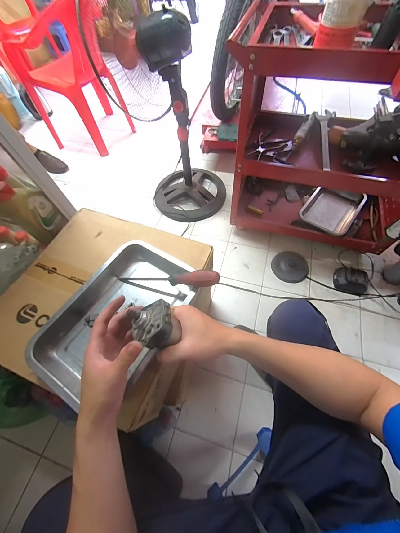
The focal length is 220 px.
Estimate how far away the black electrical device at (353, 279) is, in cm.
94.1
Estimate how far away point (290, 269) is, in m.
0.99
